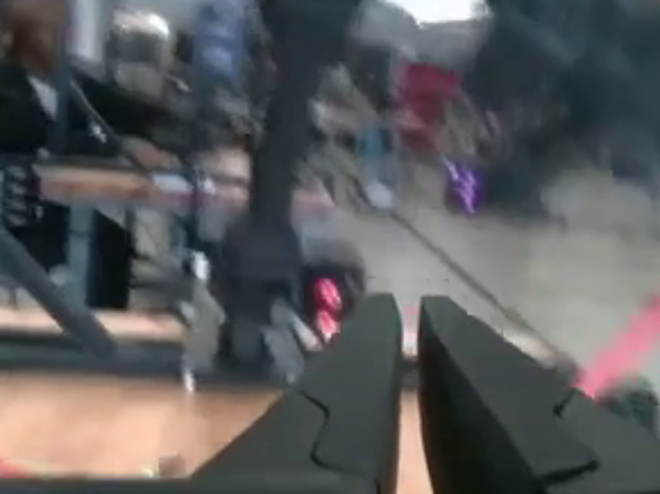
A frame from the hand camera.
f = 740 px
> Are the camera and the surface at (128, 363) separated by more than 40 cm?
Yep
